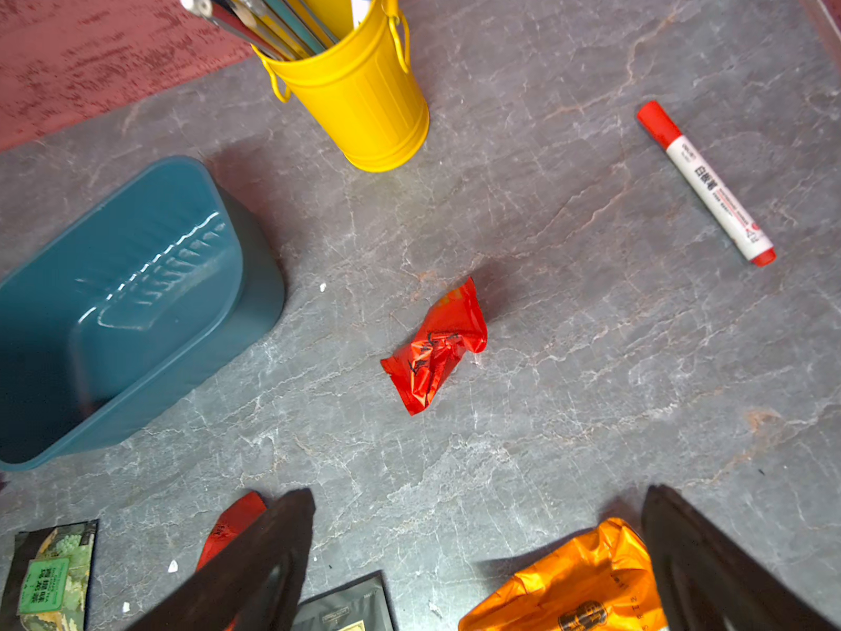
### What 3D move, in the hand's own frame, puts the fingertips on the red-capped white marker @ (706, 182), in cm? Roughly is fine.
17 to the right, 5 up and 21 forward

